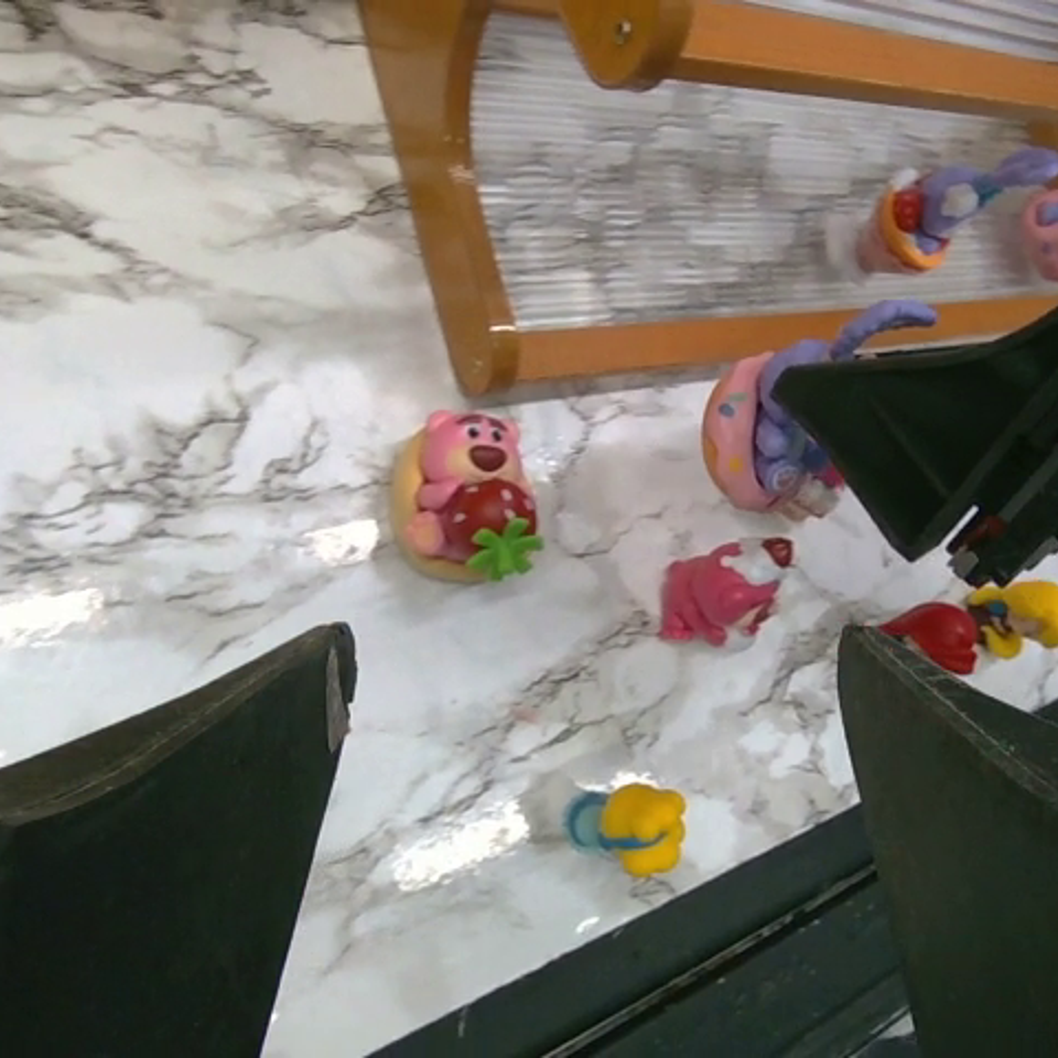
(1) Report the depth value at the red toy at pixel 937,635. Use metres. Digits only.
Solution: 0.405
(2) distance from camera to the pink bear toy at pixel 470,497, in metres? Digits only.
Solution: 0.292
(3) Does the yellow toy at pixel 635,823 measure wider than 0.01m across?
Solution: Yes.
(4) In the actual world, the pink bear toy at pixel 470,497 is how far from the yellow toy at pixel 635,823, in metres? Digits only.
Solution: 0.126
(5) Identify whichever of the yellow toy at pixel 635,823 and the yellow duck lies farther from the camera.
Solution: yellow duck
